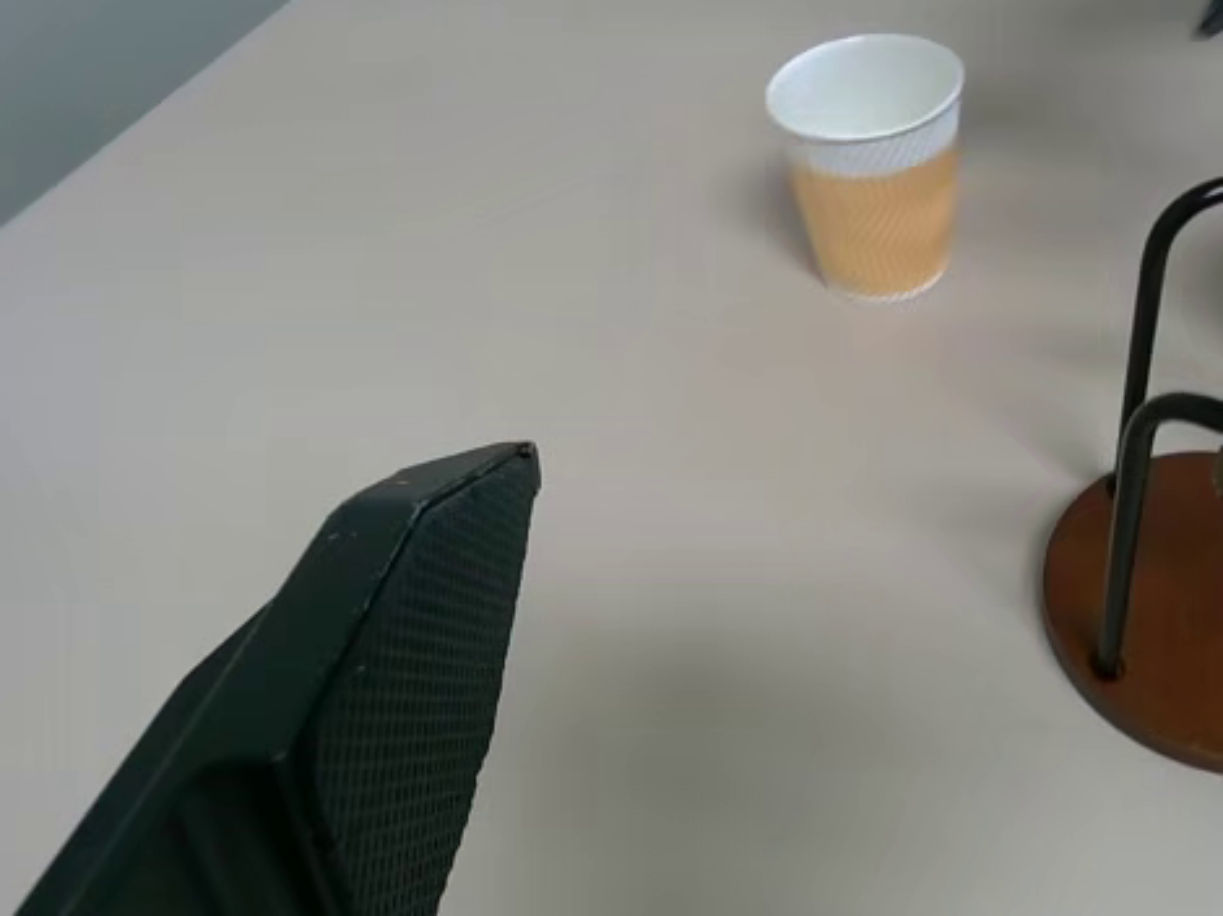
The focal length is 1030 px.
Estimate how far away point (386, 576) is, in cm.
7.0
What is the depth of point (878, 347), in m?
0.392
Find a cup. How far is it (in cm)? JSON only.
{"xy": [865, 107], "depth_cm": 39.6}
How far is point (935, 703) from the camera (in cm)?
29.0
